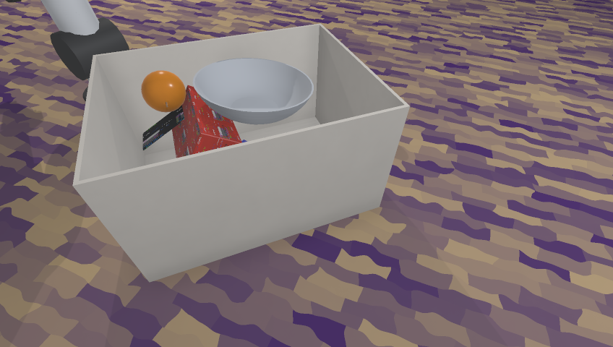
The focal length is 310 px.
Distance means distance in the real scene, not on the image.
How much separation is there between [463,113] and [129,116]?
0.76m

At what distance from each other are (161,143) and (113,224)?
322 millimetres

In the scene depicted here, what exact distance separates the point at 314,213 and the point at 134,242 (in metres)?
0.26

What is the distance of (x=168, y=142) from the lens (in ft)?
2.15

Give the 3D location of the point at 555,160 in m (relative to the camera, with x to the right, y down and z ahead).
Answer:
(0.536, -0.027, 0.670)

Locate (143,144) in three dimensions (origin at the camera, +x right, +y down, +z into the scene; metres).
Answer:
(-0.269, -0.047, 0.513)

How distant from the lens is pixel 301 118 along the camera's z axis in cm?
74.7

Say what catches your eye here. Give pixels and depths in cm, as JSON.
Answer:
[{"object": "bowl", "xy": [253, 90], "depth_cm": 57.0}, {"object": "card", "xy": [162, 127], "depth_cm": 51.6}]

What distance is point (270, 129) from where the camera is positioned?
0.72m

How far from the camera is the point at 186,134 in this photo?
474 millimetres

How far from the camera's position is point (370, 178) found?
500 millimetres

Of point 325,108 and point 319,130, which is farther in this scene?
point 325,108

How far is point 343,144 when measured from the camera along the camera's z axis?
1.379 feet

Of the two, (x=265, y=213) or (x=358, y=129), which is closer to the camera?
(x=358, y=129)

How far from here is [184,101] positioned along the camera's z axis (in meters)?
0.52

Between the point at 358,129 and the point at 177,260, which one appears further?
the point at 177,260

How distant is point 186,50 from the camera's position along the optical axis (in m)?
0.55

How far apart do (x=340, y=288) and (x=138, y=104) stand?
1.591 feet
